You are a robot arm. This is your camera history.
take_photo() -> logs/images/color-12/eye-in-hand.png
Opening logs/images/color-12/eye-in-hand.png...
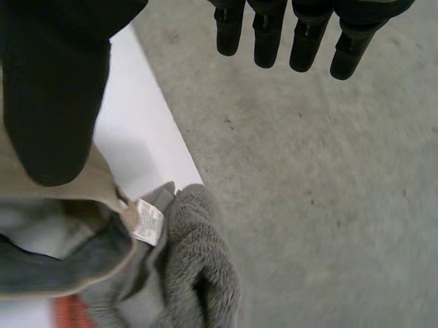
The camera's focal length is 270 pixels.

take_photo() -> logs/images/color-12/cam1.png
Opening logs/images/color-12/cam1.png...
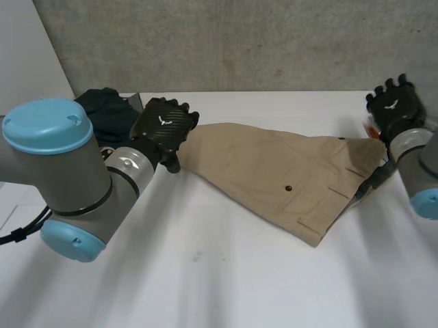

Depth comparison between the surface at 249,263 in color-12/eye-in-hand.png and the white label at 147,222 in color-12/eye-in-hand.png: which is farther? The surface at 249,263 in color-12/eye-in-hand.png, it's more distant.
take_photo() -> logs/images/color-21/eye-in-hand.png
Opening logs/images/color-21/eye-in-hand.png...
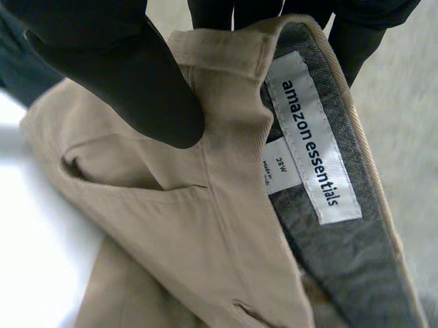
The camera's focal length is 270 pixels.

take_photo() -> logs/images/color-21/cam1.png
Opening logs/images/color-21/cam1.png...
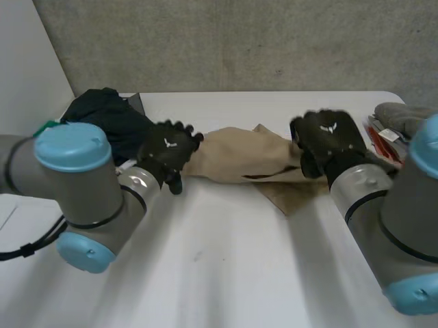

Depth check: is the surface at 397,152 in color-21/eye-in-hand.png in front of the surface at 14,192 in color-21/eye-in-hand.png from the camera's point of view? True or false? False
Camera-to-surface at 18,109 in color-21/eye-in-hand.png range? Its depth is about 42.9 centimetres.
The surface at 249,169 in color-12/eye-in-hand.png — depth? The surface at 249,169 in color-12/eye-in-hand.png sits about 59.2 centimetres away.
